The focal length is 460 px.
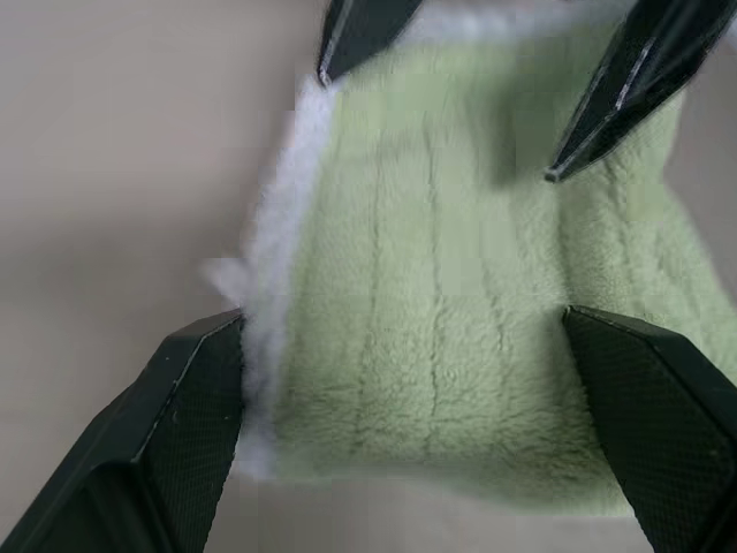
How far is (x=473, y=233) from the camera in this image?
111 millimetres

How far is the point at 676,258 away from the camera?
10.4cm

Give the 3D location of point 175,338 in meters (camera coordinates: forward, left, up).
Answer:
(0.076, 0.032, -0.010)

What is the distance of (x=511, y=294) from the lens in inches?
3.97

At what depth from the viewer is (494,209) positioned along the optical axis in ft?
0.381

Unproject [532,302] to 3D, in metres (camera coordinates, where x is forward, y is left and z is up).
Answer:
(0.100, -0.036, -0.005)

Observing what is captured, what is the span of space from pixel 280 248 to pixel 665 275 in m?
0.085

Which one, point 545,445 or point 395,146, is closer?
point 545,445

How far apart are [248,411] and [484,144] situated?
94 millimetres

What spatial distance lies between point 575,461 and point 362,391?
0.134 feet

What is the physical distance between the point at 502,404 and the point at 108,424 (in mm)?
67

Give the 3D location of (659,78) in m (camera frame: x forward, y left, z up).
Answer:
(0.090, -0.058, 0.040)

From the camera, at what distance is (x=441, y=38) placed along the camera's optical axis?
14.3 centimetres

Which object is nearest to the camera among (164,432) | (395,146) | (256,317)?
(164,432)

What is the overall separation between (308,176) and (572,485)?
0.285 ft

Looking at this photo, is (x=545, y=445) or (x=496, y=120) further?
(x=496, y=120)

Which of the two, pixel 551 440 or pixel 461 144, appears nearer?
pixel 551 440

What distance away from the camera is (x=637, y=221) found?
10.6cm

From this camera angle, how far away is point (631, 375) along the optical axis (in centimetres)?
7.5

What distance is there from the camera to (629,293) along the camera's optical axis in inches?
3.85

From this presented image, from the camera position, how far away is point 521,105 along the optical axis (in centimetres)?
13.1

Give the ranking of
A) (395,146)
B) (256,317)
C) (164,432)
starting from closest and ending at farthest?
(164,432), (256,317), (395,146)

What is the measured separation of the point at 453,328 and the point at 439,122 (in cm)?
6.6
